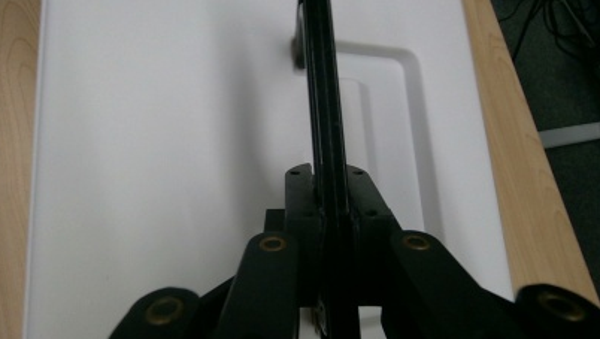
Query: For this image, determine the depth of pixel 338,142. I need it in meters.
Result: 0.091 m.
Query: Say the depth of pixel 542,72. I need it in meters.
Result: 1.409 m.
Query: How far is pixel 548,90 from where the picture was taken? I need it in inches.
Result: 55.0 in.
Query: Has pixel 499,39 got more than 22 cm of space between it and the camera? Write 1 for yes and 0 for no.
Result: 1
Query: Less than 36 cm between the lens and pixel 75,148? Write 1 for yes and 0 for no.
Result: 1
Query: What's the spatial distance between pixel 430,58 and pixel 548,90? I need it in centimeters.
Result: 143.1 cm.
